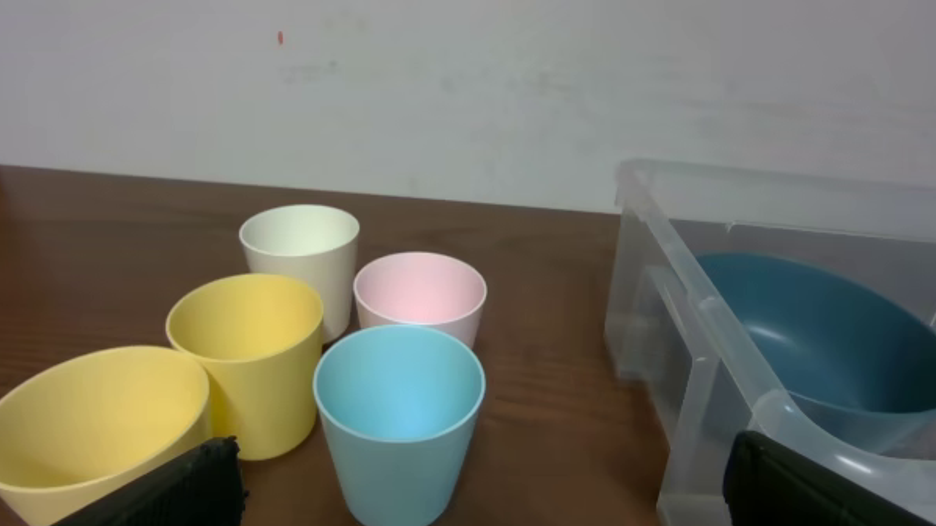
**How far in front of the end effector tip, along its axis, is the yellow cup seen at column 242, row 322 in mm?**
199 millimeters in the pointing direction.

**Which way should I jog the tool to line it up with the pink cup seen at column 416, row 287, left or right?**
Easy: left.

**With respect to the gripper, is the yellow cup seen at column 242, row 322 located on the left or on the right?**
Pretty sure it's left.

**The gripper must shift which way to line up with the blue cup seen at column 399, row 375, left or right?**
Left, as far as I can tell.

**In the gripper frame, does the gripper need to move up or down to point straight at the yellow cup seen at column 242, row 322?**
It's down in the gripper's frame.

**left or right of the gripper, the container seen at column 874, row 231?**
That's right.

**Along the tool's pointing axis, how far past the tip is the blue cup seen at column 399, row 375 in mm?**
Close to 157 millimeters.

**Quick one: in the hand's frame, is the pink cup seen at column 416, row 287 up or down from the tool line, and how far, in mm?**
Move 94 millimeters down.

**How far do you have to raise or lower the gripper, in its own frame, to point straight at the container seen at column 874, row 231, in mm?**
Move the gripper 59 millimeters down.

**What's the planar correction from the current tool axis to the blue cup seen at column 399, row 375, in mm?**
It's 41 millimeters left and 96 millimeters down.

